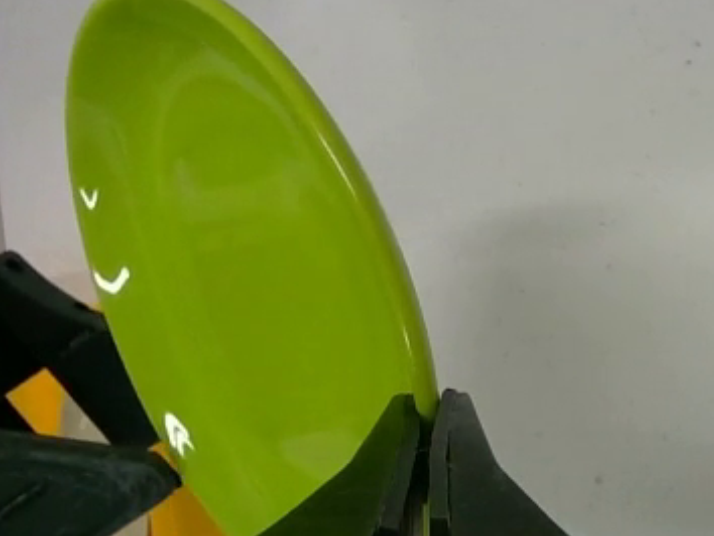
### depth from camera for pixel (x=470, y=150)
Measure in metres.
0.359 m

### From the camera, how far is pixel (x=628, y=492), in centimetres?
30.8 cm

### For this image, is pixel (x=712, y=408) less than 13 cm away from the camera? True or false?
false

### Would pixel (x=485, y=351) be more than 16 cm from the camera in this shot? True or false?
true

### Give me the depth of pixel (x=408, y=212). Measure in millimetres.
392 mm

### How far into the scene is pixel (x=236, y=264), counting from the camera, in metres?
0.207 m

